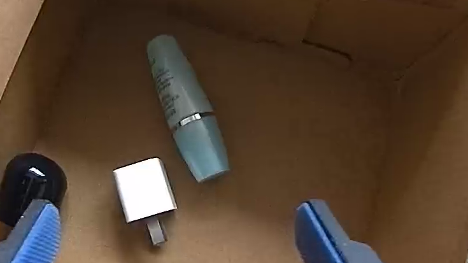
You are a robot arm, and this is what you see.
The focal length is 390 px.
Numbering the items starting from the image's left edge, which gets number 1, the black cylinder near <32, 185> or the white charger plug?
The black cylinder
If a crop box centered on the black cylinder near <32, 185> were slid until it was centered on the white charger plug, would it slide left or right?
Right
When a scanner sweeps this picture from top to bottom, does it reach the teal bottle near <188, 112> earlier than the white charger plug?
Yes
